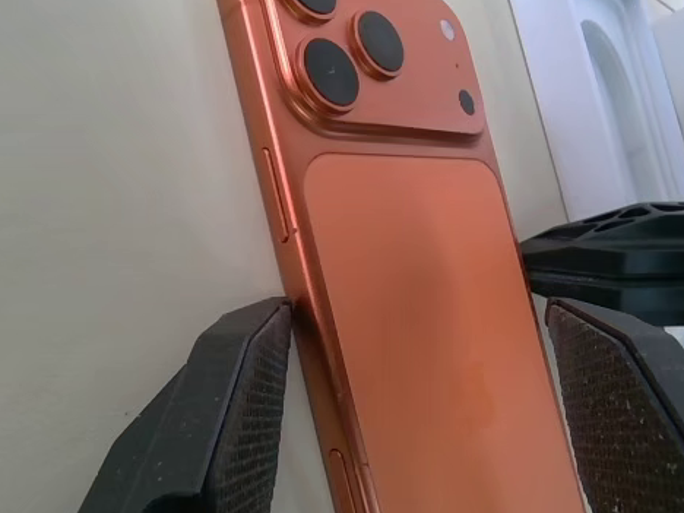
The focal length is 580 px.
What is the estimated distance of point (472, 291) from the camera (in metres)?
0.135

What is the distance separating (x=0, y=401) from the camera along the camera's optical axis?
0.247 feet

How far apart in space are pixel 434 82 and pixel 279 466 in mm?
95

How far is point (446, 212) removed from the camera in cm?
13.4

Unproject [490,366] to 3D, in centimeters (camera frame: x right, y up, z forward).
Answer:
(3.5, -2.6, 13.3)

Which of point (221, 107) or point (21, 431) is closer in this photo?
point (21, 431)

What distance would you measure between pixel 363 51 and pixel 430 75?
0.026 meters

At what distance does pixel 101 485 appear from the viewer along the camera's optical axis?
6.2 cm

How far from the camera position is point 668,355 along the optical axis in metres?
0.071

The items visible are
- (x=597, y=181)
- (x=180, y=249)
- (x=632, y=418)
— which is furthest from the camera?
(x=597, y=181)

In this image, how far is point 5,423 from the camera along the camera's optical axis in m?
0.075

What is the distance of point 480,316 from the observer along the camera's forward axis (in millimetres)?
135

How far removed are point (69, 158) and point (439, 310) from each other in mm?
75

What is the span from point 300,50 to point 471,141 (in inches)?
2.37

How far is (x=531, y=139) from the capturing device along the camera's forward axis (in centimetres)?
20.3

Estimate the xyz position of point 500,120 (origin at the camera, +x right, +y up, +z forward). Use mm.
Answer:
(53, 45, 190)

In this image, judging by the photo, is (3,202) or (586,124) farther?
(586,124)

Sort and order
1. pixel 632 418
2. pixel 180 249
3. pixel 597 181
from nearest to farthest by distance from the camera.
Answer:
pixel 632 418 < pixel 180 249 < pixel 597 181

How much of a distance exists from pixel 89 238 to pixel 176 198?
0.63 inches

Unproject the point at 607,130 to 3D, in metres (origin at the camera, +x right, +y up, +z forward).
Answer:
(0.093, 0.044, 0.198)

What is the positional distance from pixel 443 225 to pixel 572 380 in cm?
5.0

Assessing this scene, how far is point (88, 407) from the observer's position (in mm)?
81

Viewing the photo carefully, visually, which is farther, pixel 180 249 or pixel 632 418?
pixel 180 249
